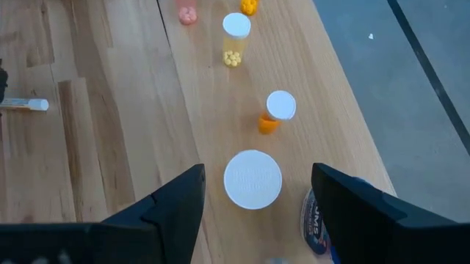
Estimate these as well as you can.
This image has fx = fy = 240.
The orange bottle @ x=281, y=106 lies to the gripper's right.
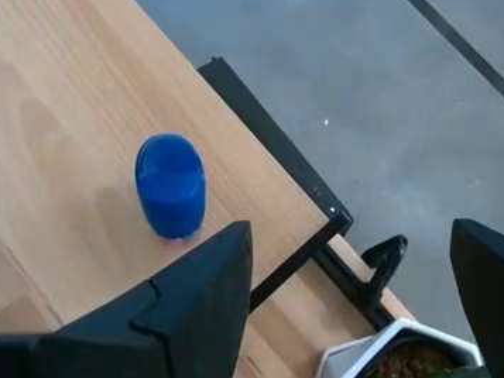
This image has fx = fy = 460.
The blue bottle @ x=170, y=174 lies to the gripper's left.
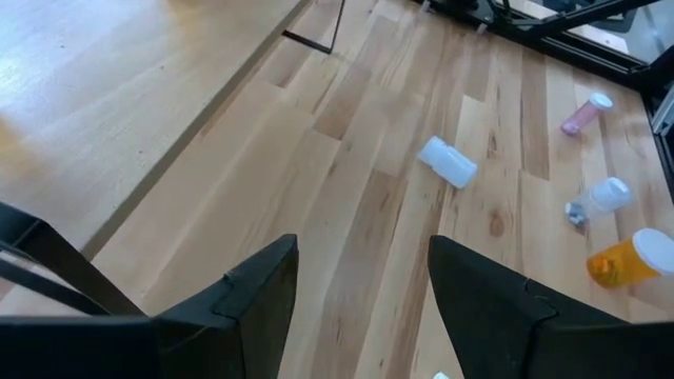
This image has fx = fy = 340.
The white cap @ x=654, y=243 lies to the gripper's right.
